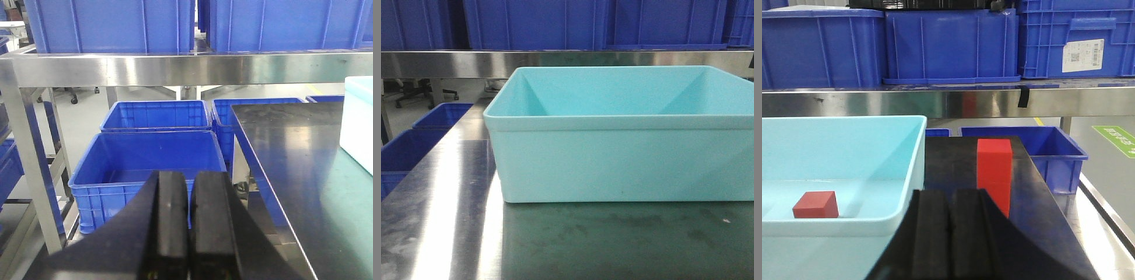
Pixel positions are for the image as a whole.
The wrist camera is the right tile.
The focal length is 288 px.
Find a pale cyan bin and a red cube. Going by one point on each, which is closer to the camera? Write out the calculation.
Pale cyan bin: pixel (910, 170), depth: about 26.9 cm
Red cube: pixel (815, 205), depth: about 31.0 cm
Compare the depths: 26.9 < 31.0
Closer to the camera: pale cyan bin
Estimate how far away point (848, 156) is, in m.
0.43
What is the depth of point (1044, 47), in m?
0.71
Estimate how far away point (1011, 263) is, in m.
0.07
